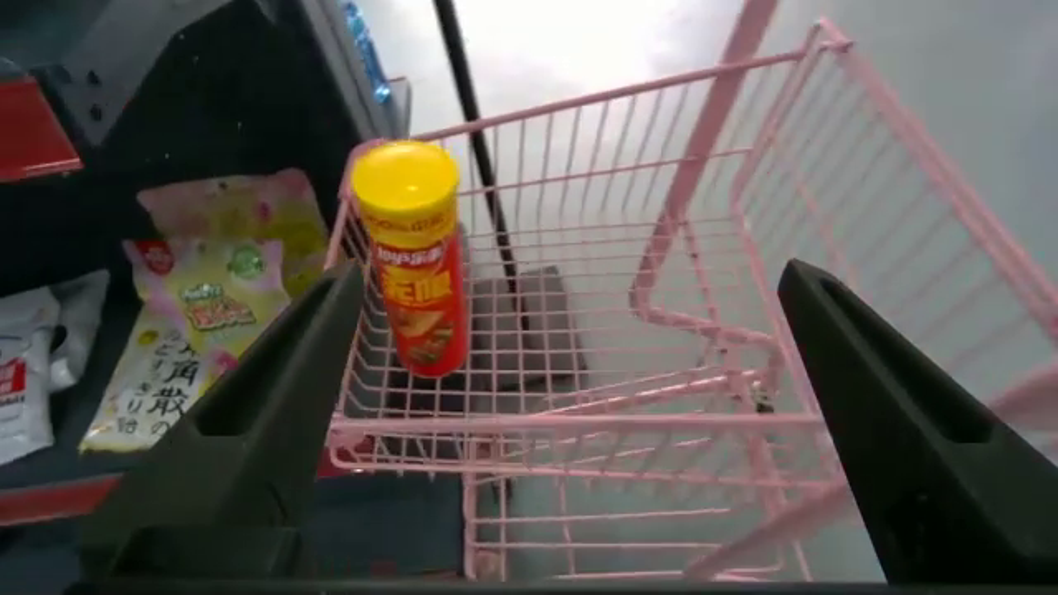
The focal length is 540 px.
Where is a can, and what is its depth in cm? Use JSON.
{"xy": [405, 172], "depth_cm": 35.3}
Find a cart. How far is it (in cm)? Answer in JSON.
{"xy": [688, 179], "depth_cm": 62.6}
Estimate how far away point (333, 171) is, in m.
0.581
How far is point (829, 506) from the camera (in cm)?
36.7
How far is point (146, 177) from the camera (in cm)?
64.8
